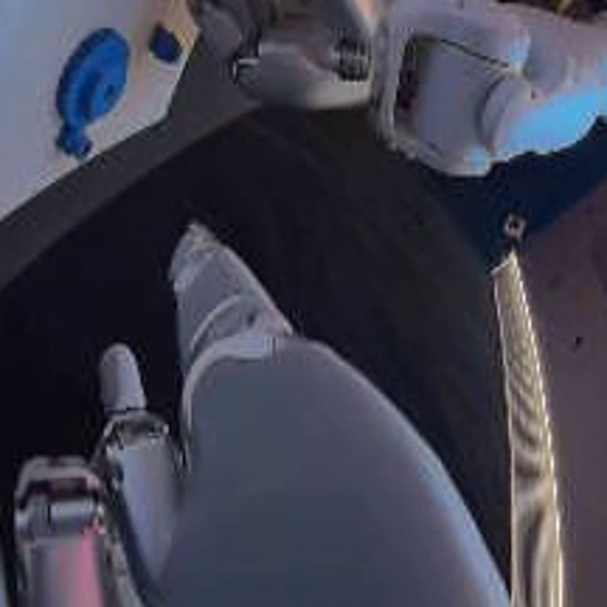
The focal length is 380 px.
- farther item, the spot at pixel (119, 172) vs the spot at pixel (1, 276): spot at pixel (119, 172)
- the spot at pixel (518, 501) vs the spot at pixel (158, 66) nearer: spot at pixel (158, 66)
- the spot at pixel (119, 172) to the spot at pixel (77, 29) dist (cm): 22.8
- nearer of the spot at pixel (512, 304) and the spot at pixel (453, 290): spot at pixel (453, 290)
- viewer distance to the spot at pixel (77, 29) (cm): 19.0
